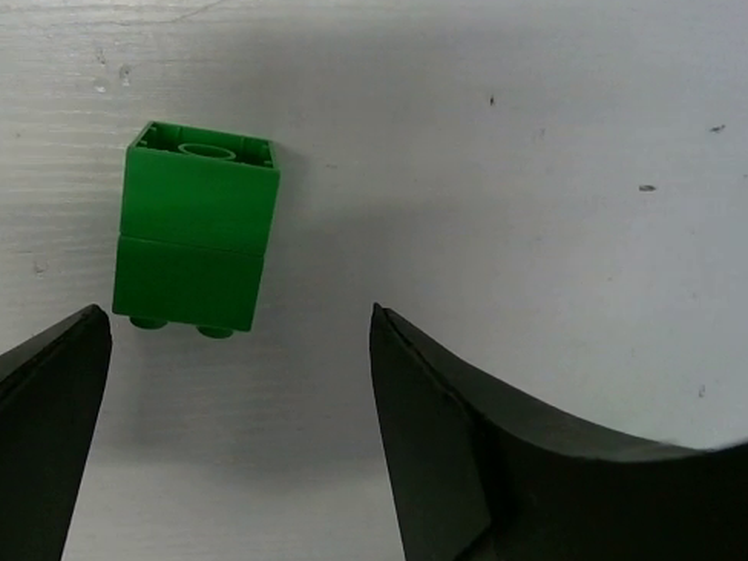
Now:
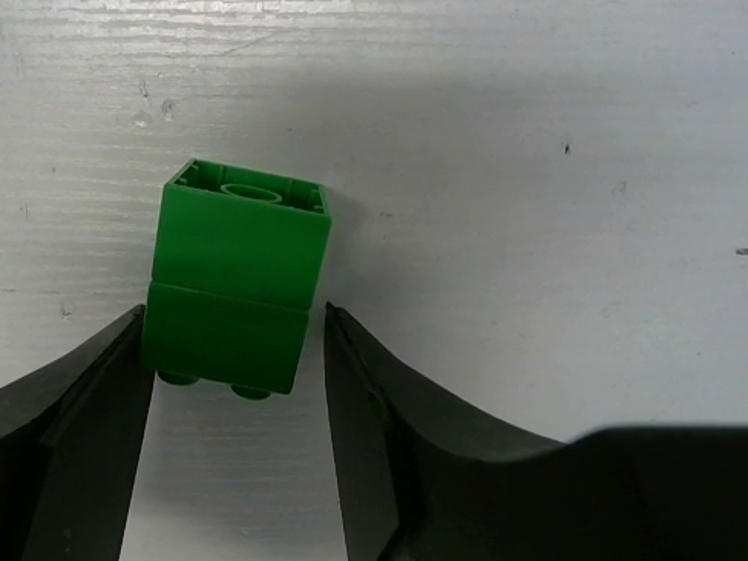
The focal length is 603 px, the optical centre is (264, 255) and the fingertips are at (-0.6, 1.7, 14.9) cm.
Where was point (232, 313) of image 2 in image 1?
[198, 261]
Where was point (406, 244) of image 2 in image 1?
[351, 193]
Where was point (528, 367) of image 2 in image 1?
[465, 301]
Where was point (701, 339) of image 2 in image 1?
[611, 268]
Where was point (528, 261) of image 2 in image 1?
[460, 205]
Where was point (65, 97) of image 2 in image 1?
[25, 65]
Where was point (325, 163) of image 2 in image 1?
[274, 120]
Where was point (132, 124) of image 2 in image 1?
[92, 90]
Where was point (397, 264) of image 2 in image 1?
[343, 212]
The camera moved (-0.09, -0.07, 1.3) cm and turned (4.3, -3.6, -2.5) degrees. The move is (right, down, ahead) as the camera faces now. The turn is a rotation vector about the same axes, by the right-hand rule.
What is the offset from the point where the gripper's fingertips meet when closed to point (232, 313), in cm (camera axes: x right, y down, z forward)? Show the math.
Same point in image 1: (198, 261)
Lens distortion: small
With the camera's turn undone = (198, 261) rotated by (-4.3, 3.6, 2.5) degrees = (235, 304)
Shift in y = 304 - 313 = -9 px, too small to triangulate
Depth ≈ 11.7 cm
Right of the camera = (x - centre x) * depth / focal length = (232 - 264) * 11.7 / 603 = -0.6 cm
Down from the camera = (y - centre y) * depth / focal length = (313 - 255) * 11.7 / 603 = 1.1 cm
Offset = (right, down, depth) - fingertips = (-0.6, 1.1, 11.7) - (-0.6, 1.7, 14.9) = (0.0, -0.6, -3.2) cm
If I closed now, would that point be between the fingertips? no
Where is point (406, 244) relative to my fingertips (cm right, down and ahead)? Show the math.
Same point in image 1: (351, 193)
Lens distortion: small
With the camera's turn undone = (351, 193) rotated by (-4.3, 3.6, 2.5) degrees = (391, 243)
Shift in x = 391 - 406 = -15 px
Pixels from centre = 391 - 264 = 127 px
Depth = (focal length * move right - pixels from centre * move ahead) / shift = (603 * (-0.09) - 127 * 1.3) / (-15) = (-54.27 - 165.1) / (-15) = -219.37 / (-15) = 14.6 cm
Right of the camera = (x - centre x) * depth / focal length = (406 - 264) * 14.6 / 603 = 3.4 cm
Down from the camera = (y - centre y) * depth / focal length = (244 - 255) * 14.6 / 603 = -0.3 cm
Offset = (right, down, depth) - fingertips = (3.4, -0.3, 14.6) - (-0.6, 1.7, 14.9) = (4.0, -2.0, -0.3) cm
If I closed now, would that point be between the fingertips? maybe
